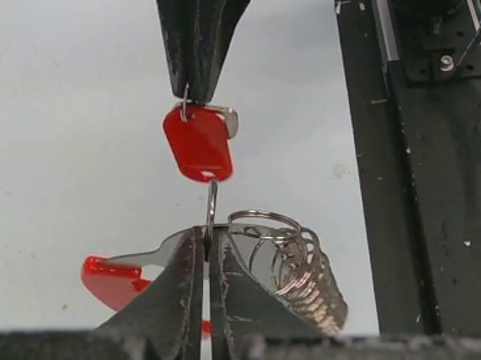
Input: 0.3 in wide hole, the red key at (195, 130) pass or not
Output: no
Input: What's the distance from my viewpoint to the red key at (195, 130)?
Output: about 0.173 m
